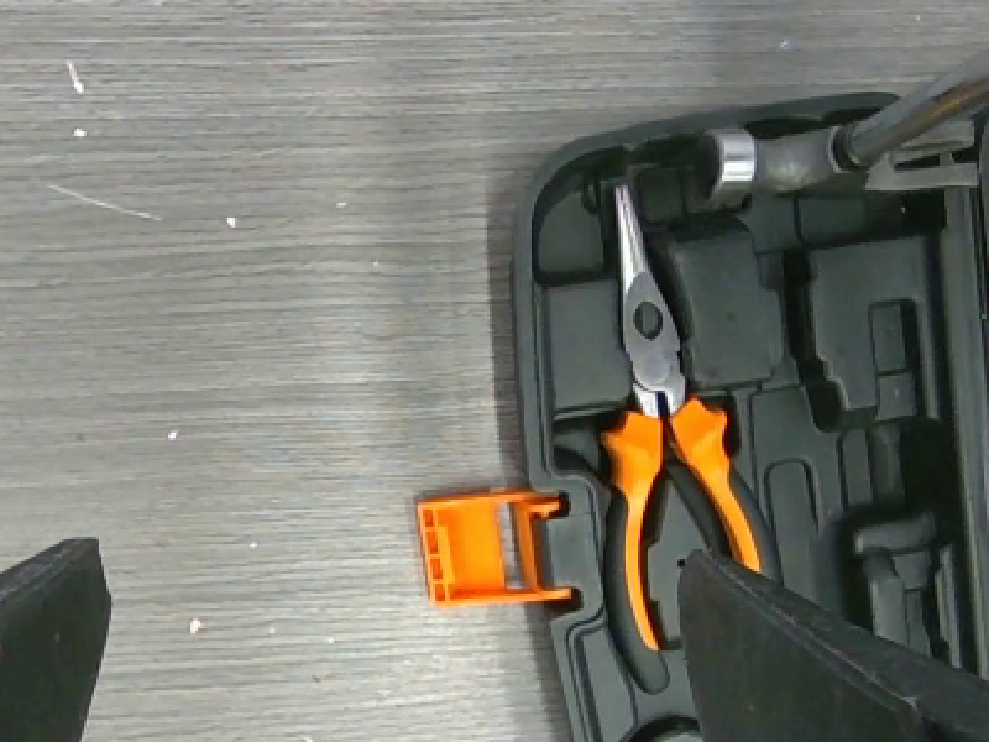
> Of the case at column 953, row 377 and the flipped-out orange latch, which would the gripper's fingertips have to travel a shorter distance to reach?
The flipped-out orange latch
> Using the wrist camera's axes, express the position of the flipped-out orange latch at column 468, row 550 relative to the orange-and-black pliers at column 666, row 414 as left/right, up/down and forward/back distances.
Left by 63 mm; down by 45 mm; forward by 15 mm
